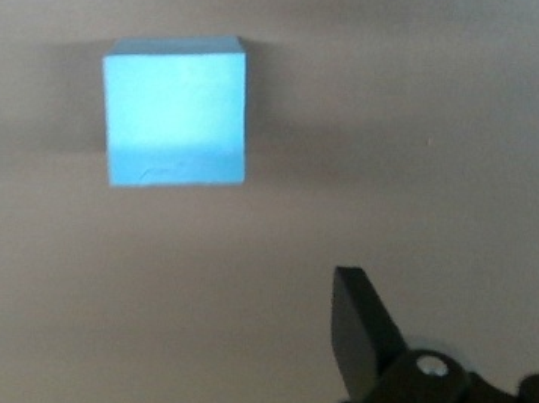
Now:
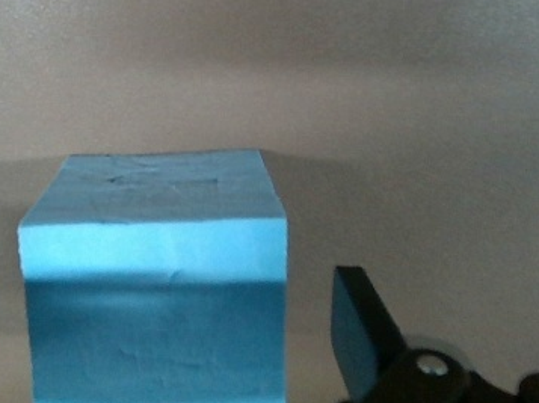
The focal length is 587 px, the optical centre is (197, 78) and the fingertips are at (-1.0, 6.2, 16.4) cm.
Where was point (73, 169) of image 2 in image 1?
[125, 42]
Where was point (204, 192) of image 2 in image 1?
[203, 47]
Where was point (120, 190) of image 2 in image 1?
[155, 47]
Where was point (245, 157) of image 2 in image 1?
[227, 38]
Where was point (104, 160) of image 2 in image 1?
[143, 39]
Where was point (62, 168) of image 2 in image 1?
[118, 41]
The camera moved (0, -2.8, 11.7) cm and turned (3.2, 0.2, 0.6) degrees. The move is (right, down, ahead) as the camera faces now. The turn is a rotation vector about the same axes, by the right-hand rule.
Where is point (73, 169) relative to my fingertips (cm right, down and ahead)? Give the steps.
In image 1: (125, 42)
Lens distortion: small
Corrected for the turn = (125, 42) rotated by (-3.2, -0.2, -0.6) degrees = (123, 76)
Parallax in y = 76 - 169 = -93 px
Pixels from centre = 76 - 78 = -2 px
Depth = (focal length * move down - pixels from centre * move ahead) / parallax = (587 * (-2.8) - (-2) * 11.7) / (-93) = (-1643.6 - (-23.4)) / (-93) = -1620.2 / (-93) = 17.4 cm
Right of the camera = (x - centre x) * depth / focal length = (73 - 197) * 17.4 / 587 = -3.7 cm
Down from the camera = (y - centre y) * depth / focal length = (169 - 78) * 17.4 / 587 = 2.7 cm
Offset = (right, down, depth) - fingertips = (-3.7, 2.7, 17.4) - (-1.0, 6.2, 16.4) = (-2.7, -3.5, 1.0) cm
Between the fingers? no
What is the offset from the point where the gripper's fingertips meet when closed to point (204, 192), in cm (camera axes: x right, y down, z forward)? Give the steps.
In image 1: (203, 47)
Lens distortion: small
Corrected for the turn = (203, 47) rotated by (-3.2, -0.2, -0.6) degrees = (201, 80)
Parallax in y = 80 - 192 = -112 px
Pixels from centre = 80 - 78 = 2 px
Depth = (focal length * move down - pixels from centre * move ahead) / parallax = (587 * (-2.8) - 2 * 11.7) / (-112) = (-1643.6 - 23.4) / (-112) = -1667 / (-112) = 14.9 cm
Right of the camera = (x - centre x) * depth / focal length = (204 - 197) * 14.9 / 587 = 0.2 cm
Down from the camera = (y - centre y) * depth / focal length = (192 - 78) * 14.9 / 587 = 2.9 cm
Offset = (right, down, depth) - fingertips = (0.2, 2.9, 14.9) - (-1.0, 6.2, 16.4) = (1.2, -3.3, -1.5) cm
Between the fingers? no
